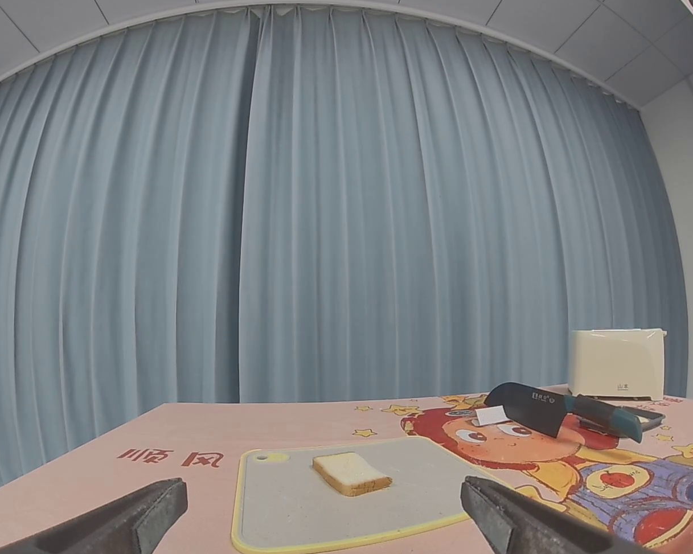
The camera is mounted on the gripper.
Of the two, pixel [379, 227] and pixel [546, 106], which is closest to the camera? Pixel [379, 227] and pixel [546, 106] differ in depth, and the closer of them is pixel [379, 227].
Of the two, pixel [213, 90] and pixel [66, 410], which is closest to the camera? Pixel [213, 90] and pixel [66, 410] differ in depth, and the closer of them is pixel [66, 410].
Of the two, pixel [315, 509] and pixel [97, 189], which is closest to the camera? Pixel [315, 509] and pixel [97, 189] differ in depth, and the closer of them is pixel [315, 509].
I'd like the distance from the camera to pixel [155, 119]. Give it in m. Roughly is fine. Pixel [155, 119] lies at roughly 1.2 m from the camera.
how far away is pixel [97, 189] from pixel [213, 90]
Give it in m. Roughly is fine. Between pixel [213, 90] and pixel [97, 189], the distance is 0.7 m.
